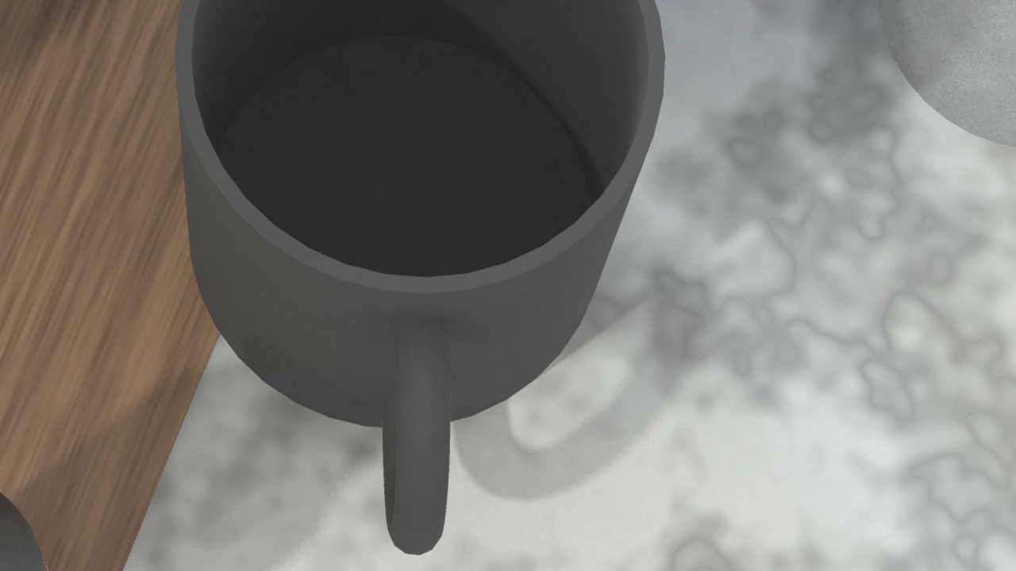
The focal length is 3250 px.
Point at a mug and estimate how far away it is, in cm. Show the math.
Pixel: (409, 192)
Edge pixels: (196, 277), (599, 277)
Span in pixels = 599 - 196 = 403 px
Physical span ≈ 8.5 cm
Depth = focal length × physical span / span in pixels = 3250 × 8.5 / 403 = 68.5 cm
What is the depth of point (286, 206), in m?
0.686
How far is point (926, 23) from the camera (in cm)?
68.1
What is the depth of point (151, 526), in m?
0.671
